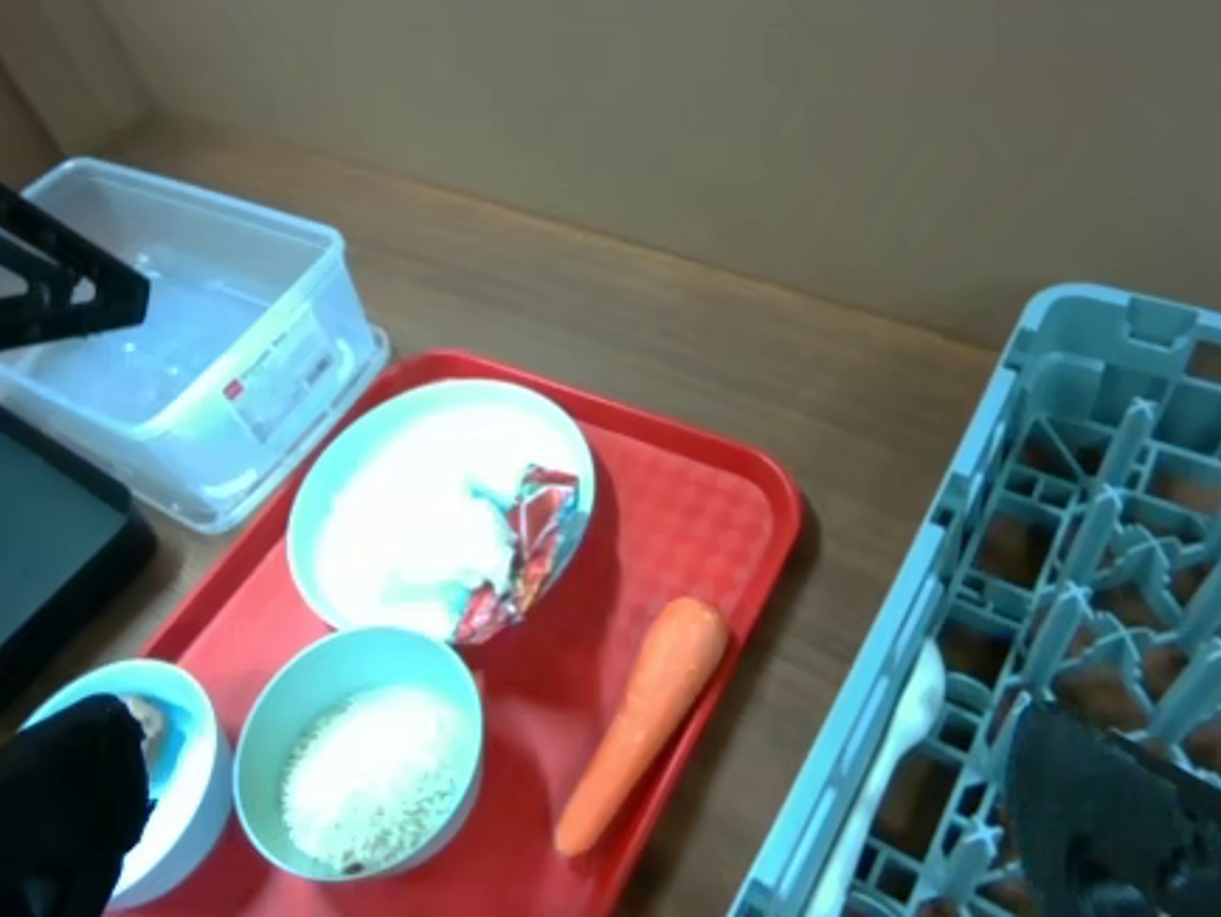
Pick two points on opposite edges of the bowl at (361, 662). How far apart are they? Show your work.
Actual size ≈ 11.6 cm
Edge pixels: (237, 755), (479, 755)
Apparent size = 479 - 237 = 242 px
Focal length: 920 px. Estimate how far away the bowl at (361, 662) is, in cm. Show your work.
Distance from the camera = focal length * actual size / apparent size = 920 * 11.6 / 242 = 44.1 cm
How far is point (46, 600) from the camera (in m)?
0.520
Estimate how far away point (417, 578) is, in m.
0.522
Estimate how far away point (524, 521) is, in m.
0.515
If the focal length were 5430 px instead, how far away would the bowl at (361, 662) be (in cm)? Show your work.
Distance from the camera = focal length * actual size / apparent size = 5430 * 11.6 / 242 = 260.3 cm
